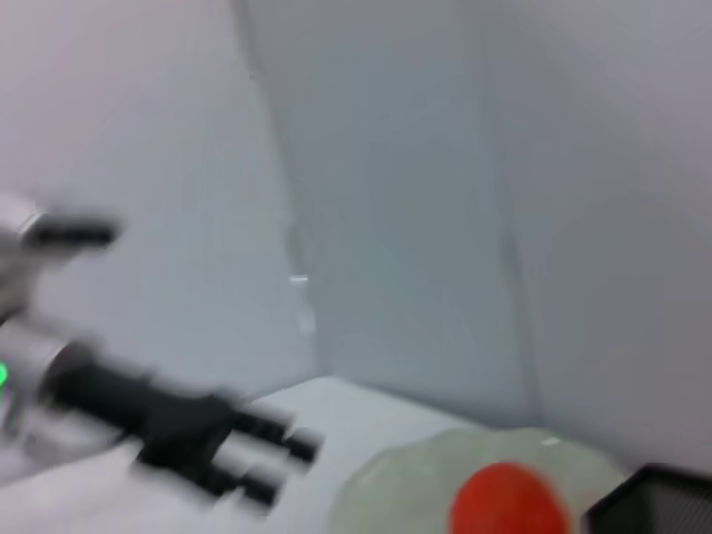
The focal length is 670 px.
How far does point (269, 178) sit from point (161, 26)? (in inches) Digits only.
9.6
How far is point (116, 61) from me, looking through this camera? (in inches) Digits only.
33.7
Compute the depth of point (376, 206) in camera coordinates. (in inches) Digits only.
32.1
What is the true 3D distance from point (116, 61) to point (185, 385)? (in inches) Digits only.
16.9
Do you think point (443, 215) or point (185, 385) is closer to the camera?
point (443, 215)
